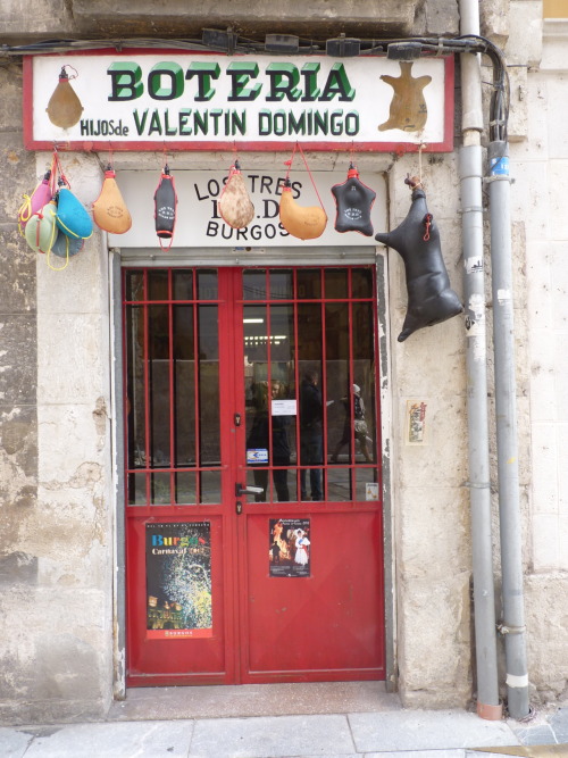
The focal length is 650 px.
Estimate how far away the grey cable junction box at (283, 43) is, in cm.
393.0
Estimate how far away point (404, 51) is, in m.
3.94
